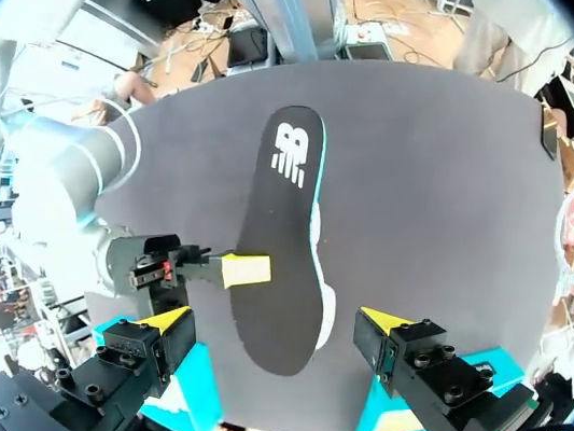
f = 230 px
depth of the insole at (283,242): 18.8 centimetres
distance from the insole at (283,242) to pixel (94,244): 22.2 centimetres
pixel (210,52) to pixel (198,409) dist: 191.7 centimetres
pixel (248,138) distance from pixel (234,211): 15.0 centimetres
